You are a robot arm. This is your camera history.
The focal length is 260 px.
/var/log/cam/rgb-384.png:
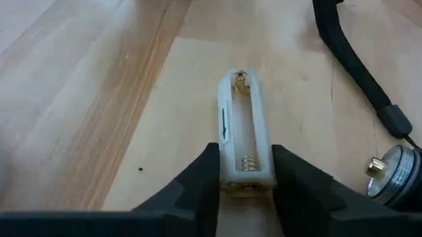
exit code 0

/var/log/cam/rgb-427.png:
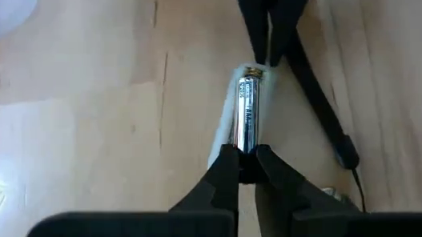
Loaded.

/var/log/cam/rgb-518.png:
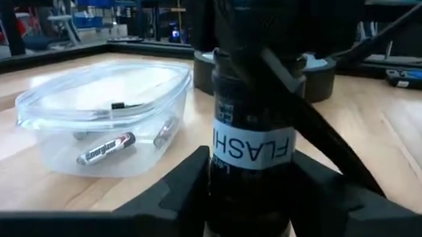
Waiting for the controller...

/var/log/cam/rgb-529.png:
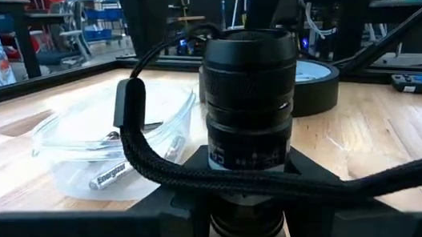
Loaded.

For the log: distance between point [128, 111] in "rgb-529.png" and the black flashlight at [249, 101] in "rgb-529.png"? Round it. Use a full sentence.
In the real scene, point [128, 111] in "rgb-529.png" and the black flashlight at [249, 101] in "rgb-529.png" are separated by 4cm, point to point.

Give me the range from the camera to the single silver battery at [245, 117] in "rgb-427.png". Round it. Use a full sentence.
The distance from the camera to the single silver battery at [245, 117] in "rgb-427.png" is 11cm.

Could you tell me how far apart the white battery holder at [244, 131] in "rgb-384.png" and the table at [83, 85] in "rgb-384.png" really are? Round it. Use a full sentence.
The 3D distance between the white battery holder at [244, 131] in "rgb-384.png" and the table at [83, 85] in "rgb-384.png" comes to 9cm.

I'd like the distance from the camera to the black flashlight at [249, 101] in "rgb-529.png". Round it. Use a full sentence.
Relative to the camera, the black flashlight at [249, 101] in "rgb-529.png" sits at a depth of 7cm.

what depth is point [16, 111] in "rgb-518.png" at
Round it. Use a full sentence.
The distance from the camera to point [16, 111] in "rgb-518.png" comes out to 26cm.

